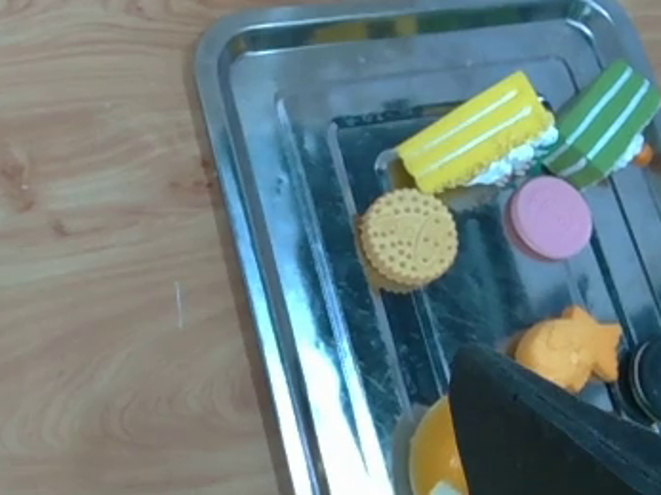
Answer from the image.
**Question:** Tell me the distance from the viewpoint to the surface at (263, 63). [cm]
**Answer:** ~43.1 cm

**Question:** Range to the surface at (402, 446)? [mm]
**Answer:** ~390 mm

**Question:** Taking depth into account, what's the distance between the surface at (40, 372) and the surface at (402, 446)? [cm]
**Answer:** ~16.9 cm

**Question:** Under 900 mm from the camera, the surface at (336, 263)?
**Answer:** yes

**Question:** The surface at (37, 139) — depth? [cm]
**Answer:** ~38.3 cm

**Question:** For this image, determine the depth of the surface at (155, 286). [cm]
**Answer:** ~37.9 cm

